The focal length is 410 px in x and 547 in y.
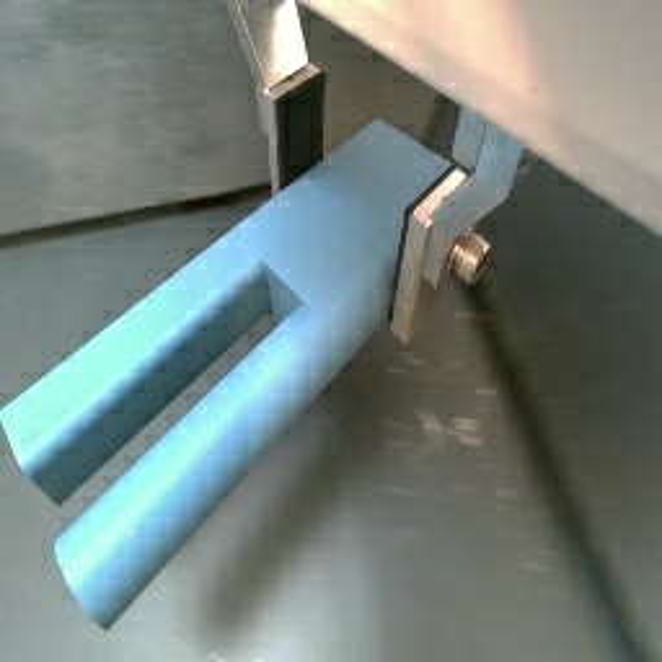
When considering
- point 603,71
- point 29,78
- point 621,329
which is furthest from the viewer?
point 29,78

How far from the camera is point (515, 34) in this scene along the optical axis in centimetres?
6.1

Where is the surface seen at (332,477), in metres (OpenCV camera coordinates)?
(0.004, 0.044, 0.165)

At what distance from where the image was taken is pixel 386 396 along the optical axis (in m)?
0.181

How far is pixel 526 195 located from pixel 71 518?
0.740 feet

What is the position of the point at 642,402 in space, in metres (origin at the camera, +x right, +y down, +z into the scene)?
(0.110, 0.018, 0.138)

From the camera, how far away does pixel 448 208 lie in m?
0.108

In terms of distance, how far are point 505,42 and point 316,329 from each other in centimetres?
7.3

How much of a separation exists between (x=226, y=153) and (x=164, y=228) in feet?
0.163

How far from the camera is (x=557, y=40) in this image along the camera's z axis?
0.058 meters

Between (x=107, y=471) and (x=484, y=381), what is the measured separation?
167 millimetres

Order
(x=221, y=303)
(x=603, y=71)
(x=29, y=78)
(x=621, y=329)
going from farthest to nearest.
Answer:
(x=29, y=78), (x=621, y=329), (x=221, y=303), (x=603, y=71)

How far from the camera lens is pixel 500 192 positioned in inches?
3.91

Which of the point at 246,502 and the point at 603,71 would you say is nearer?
the point at 603,71

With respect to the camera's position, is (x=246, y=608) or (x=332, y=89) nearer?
(x=246, y=608)

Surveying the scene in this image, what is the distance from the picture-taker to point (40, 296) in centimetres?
22.0

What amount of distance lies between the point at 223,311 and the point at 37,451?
2.19 inches

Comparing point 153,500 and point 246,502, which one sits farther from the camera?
point 246,502

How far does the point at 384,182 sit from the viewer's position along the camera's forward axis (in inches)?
5.99

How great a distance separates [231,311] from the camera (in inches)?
5.08

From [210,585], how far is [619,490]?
0.146 metres

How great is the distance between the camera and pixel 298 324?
12.1 cm

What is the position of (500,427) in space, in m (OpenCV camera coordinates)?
(0.075, 0.030, 0.171)
